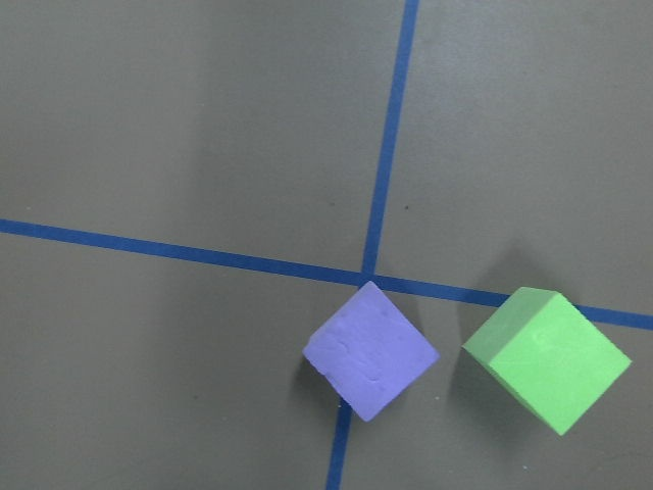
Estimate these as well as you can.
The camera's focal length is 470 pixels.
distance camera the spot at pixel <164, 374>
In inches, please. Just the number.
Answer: 13.6
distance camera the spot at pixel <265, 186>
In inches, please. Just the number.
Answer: 13.7
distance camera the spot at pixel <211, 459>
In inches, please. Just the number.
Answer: 13.5
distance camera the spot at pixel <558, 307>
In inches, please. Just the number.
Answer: 10.9
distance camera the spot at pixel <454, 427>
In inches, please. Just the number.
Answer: 13.2
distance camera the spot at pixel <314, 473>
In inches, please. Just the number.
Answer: 13.4
